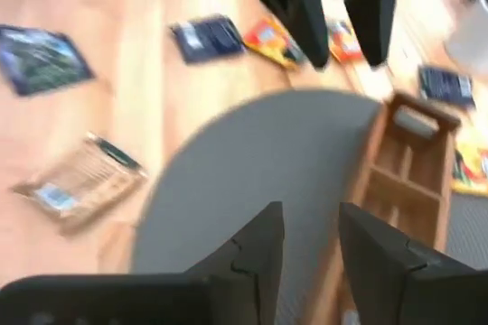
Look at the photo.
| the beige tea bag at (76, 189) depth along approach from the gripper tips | 0.109 m |
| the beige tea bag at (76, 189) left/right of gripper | left |
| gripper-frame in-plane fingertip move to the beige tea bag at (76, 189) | left 0.174 m, down 0.041 m |
